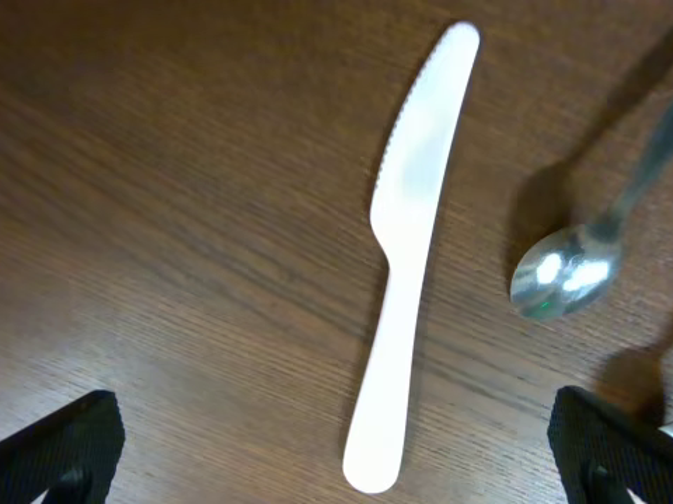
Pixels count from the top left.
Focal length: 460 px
* **pixel of the scale:** no scale in this image
* **Euclidean point [311, 185]–the white plastic knife at pixel [401, 266] (inches):** 1.7
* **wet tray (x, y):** no wet tray visible
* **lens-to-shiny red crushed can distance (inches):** not in the image
